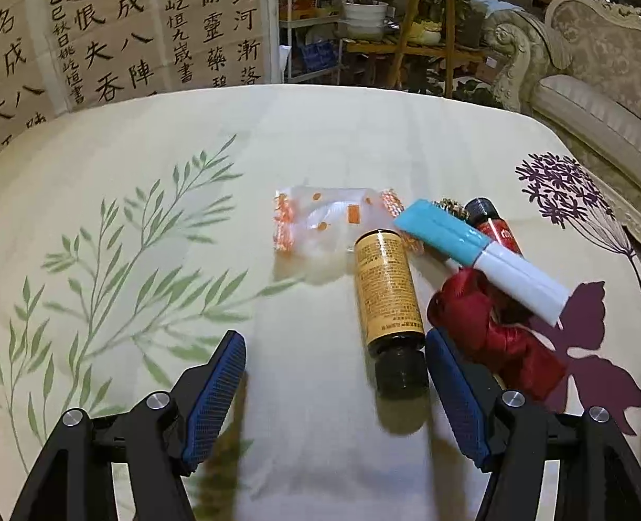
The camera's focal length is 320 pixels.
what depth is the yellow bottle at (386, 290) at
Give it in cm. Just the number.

12.5

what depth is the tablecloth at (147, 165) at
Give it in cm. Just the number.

21.8

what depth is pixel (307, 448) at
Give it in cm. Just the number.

10.6

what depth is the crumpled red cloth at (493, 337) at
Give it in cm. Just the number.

11.0

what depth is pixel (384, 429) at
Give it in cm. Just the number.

11.0

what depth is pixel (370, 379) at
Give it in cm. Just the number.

12.3

